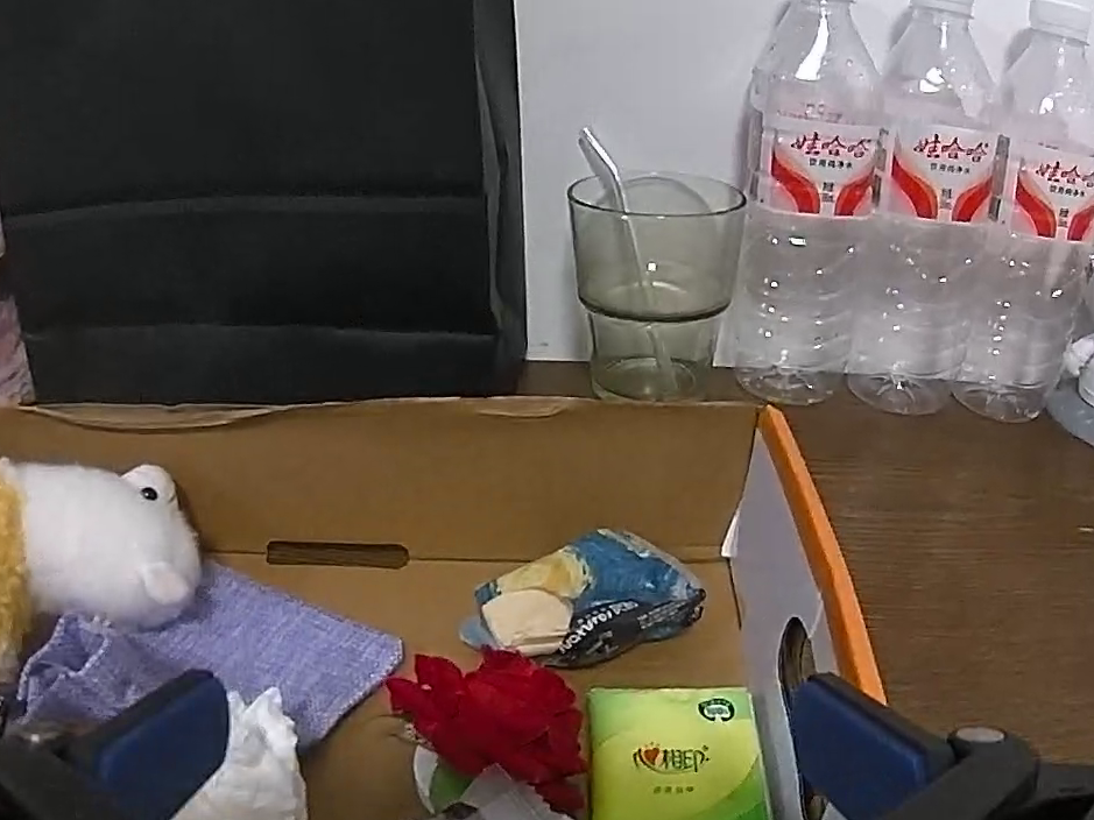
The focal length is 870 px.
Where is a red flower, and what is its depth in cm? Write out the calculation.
Pixel: (502, 718)
Edge pixels: (393, 676), (580, 748)
Apparent span = √((580 − 393)² + (748 − 676)²) = 200 px
Physical span ≈ 5.4 cm
Depth = focal length × physical span / apparent span = 870 × 5.4 / 200 = 23.5 cm
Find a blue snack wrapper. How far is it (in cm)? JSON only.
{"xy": [594, 595], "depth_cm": 28.6}
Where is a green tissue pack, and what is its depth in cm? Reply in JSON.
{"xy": [676, 780], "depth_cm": 22.5}
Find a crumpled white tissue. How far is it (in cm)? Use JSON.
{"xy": [254, 799], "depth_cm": 20.8}
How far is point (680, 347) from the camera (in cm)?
41.5
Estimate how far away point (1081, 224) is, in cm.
35.5
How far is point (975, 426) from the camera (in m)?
0.424
